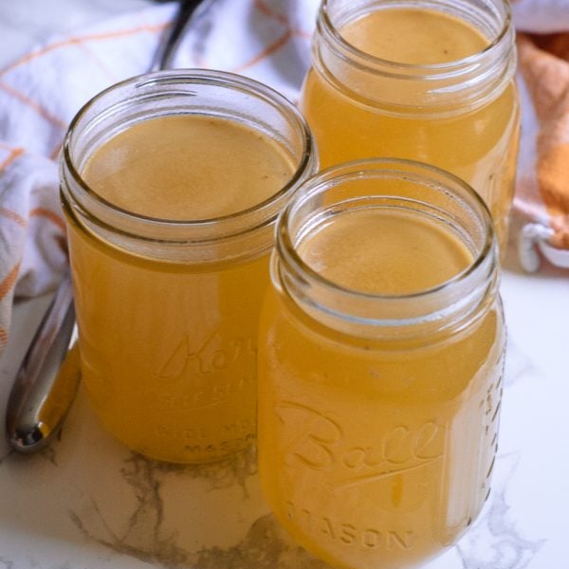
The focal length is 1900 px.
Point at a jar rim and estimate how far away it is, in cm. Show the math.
Position in the image: (198, 223)
Opposite edges: (61, 156), (315, 157)
Size in the image = √((315 − 61)² + (157 − 156)²) = 254 px
Real size ≈ 8.4 cm
Distance = focal length × real size ÷ size in the image = 1900 × 8.4 ÷ 254 = 62.8 cm
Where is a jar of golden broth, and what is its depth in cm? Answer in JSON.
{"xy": [380, 363], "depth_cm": 57.8}
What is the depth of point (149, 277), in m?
0.616
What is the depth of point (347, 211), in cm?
61.9
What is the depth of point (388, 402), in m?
0.582
